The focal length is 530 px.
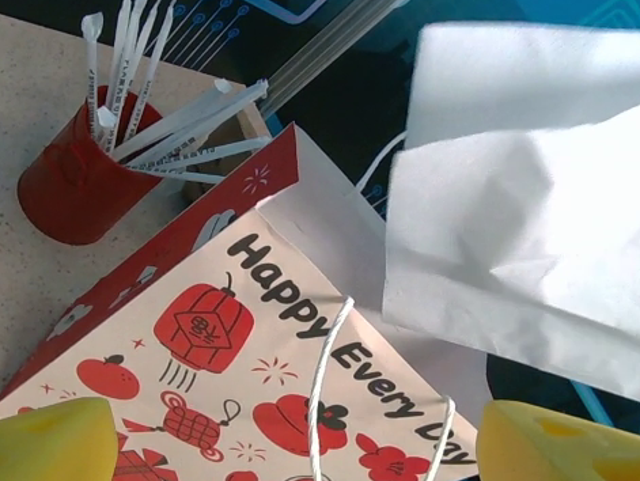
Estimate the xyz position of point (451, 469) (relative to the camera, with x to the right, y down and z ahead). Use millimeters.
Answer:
(73, 128, 300)

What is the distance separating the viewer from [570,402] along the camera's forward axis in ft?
2.516

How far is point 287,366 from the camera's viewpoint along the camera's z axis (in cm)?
27.8

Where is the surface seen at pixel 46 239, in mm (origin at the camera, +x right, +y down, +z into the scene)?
(-241, -1, 452)

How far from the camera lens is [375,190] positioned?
87.9cm

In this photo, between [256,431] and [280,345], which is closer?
[280,345]

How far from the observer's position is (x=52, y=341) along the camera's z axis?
35.7 centimetres

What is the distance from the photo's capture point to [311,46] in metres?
0.886

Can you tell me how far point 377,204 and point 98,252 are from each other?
0.498 metres

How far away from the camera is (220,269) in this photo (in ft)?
0.826

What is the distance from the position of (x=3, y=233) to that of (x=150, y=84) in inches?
6.97

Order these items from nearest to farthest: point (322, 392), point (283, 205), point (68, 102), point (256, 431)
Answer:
point (283, 205) → point (322, 392) → point (256, 431) → point (68, 102)

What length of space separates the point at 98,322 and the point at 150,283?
0.047 m

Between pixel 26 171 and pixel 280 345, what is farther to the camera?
pixel 26 171

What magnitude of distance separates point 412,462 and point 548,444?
0.832 ft

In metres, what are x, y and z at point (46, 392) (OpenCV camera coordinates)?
(-0.173, 0.096, 0.325)

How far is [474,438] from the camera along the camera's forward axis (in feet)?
0.942

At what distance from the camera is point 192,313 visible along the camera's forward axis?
0.268 meters

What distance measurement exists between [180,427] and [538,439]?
28.6cm

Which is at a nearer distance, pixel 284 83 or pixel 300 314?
pixel 300 314

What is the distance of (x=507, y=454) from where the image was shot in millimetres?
84

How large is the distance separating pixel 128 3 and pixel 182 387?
0.945ft

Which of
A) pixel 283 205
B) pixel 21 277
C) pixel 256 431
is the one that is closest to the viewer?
pixel 283 205
